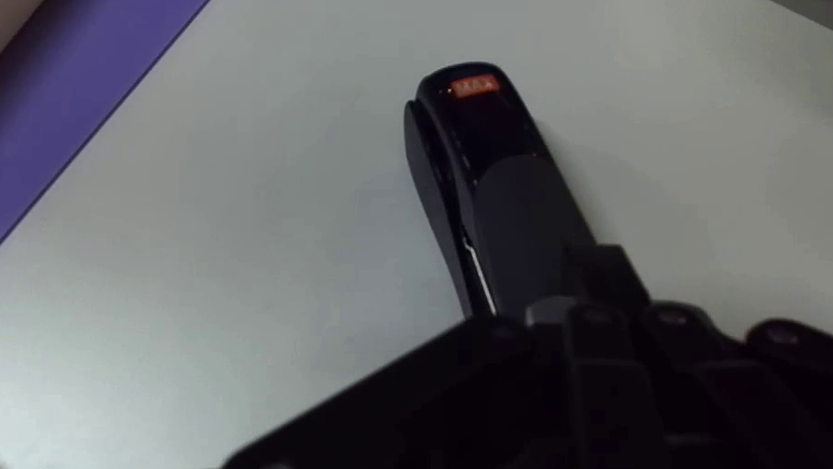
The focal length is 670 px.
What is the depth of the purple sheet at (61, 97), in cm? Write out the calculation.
Actual size ~ 4.4 cm
Opposite edges: (6, 50), (97, 128)
Size in pixels = sqrt((97 - 6)**2 + (128 - 50)**2) = 120 px
Depth = focal length * actual size / size in pixels = 670 * 4.4 / 120 = 24.6 cm
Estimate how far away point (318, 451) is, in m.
0.090
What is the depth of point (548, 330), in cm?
13.2
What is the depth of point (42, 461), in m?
0.199
